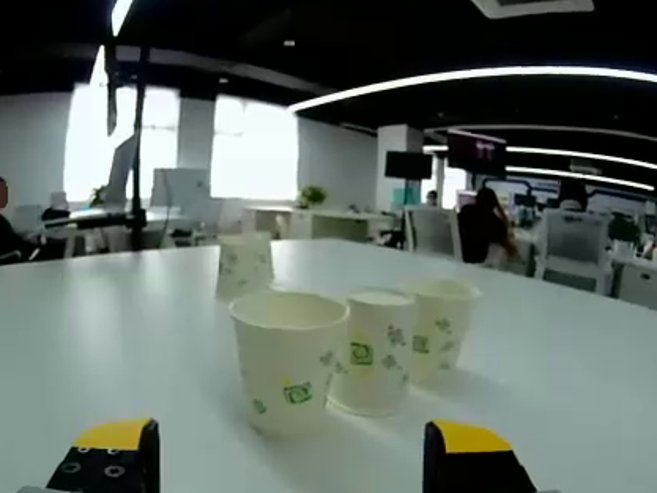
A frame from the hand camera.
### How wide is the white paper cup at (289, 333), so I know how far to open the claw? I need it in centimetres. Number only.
5.5

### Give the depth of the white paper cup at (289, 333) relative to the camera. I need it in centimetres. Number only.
16.8

